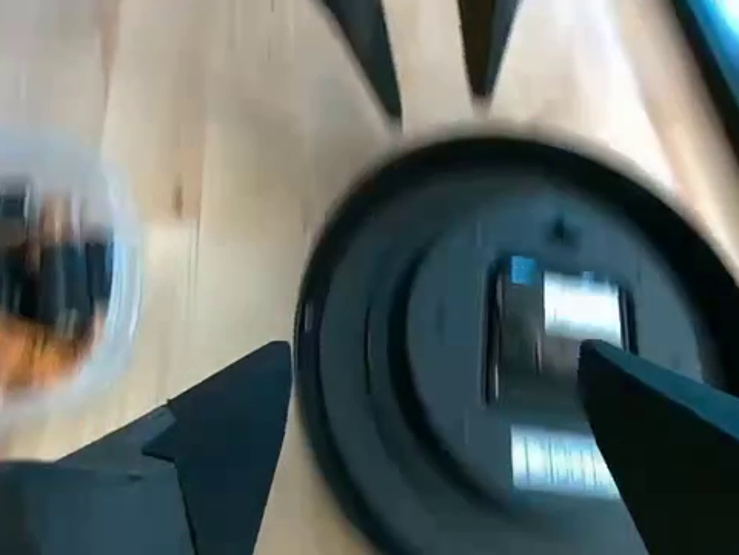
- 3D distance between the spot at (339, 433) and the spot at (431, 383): 4 cm
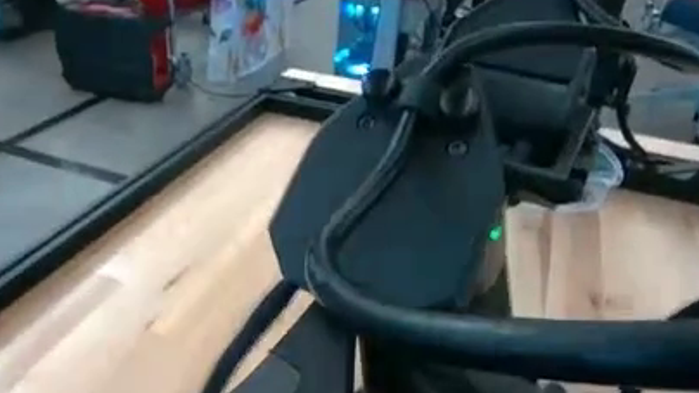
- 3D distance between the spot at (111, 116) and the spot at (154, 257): 234 cm
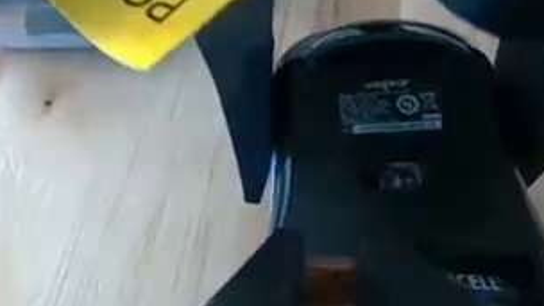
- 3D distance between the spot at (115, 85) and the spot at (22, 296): 7 cm
